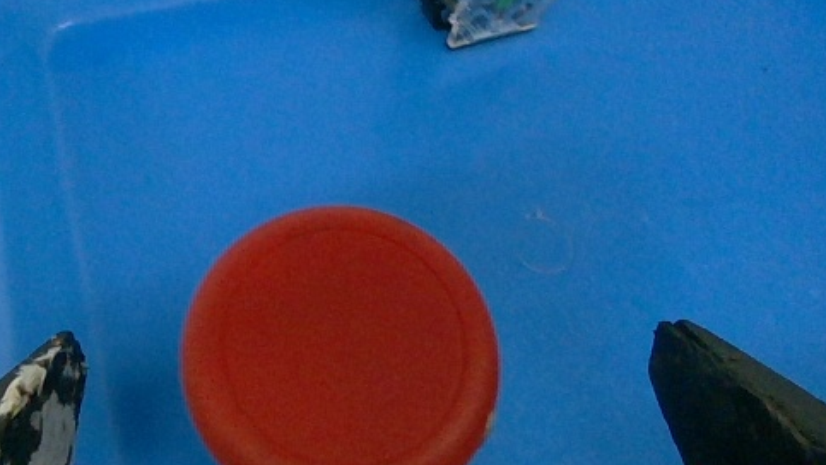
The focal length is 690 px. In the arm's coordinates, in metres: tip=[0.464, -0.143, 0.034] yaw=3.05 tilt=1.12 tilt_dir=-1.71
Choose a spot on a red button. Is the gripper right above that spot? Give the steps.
Red button: pixel (342, 363)
Spot straight below the gripper: (373, 354)
Offset right in the picture ≈ -0.007 m
Offset up in the picture ≈ -0.009 m
Picture right, in the arm's axes = (cos(yaw), sin(yaw)) = (cos(3.05), sin(3.05)) = (-0.996, 0.091)
Picture up, in the arm's axes = (-sin(yaw), cos(yaw)) = (-0.091, -0.996)
Move = offset right × picture right + offset up × picture up = -0.007 × (-0.996, 0.091) + (-0.009) × (-0.091, -0.996) = (0.008, 0.008) m
Target = tip + move = (0.464, -0.143) + (0.008, 0.008) = (0.472, -0.135) m
Distance to move = √(0.008² + 0.008²) = 0.011 m
Lined up (within 0.02 m)? 0.011 < 0.02, so yes
